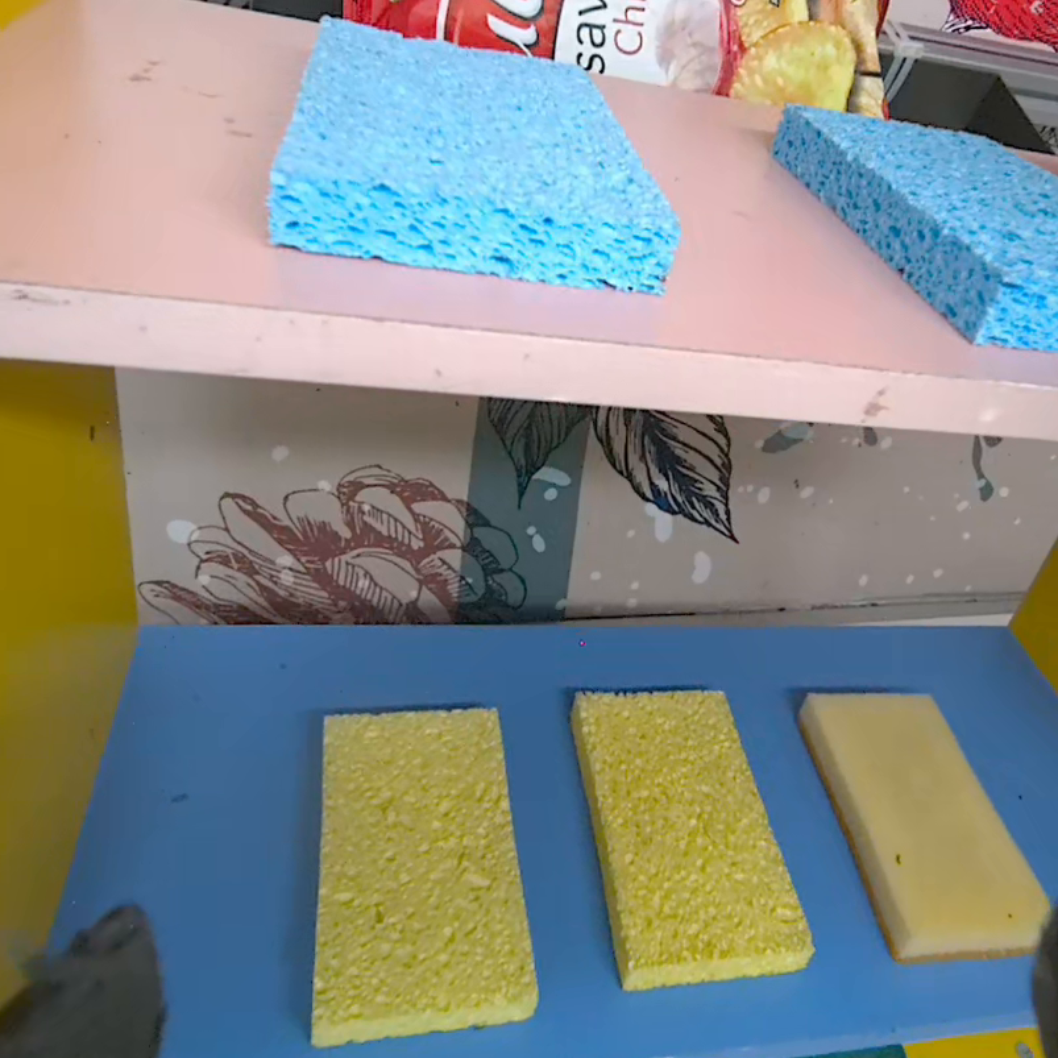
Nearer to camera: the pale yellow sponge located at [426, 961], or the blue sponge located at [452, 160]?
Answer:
Depth-wise, of the pale yellow sponge located at [426, 961] and the blue sponge located at [452, 160], the nearer is the blue sponge.
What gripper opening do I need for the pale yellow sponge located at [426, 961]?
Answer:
To fit around the pale yellow sponge located at [426, 961], the fingers should spread 2.9 in.
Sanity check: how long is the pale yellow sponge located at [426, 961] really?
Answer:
At full length, the pale yellow sponge located at [426, 961] measures close to 4.7 in.
